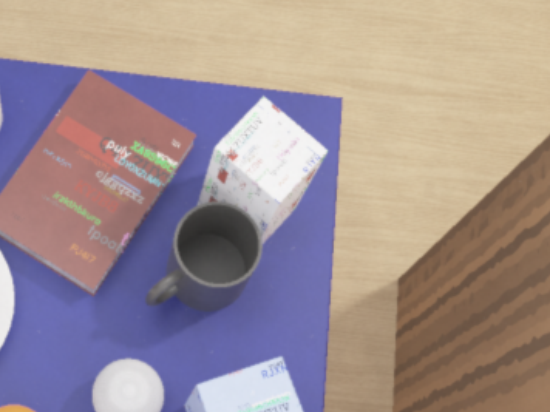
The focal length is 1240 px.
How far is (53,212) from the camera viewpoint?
119.1cm

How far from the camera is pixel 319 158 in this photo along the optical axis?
3.562ft

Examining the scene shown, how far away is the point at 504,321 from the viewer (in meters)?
1.477

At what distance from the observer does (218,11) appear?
7.002ft

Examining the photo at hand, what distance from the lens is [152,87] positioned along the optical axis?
1277mm

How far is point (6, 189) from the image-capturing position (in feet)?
3.905
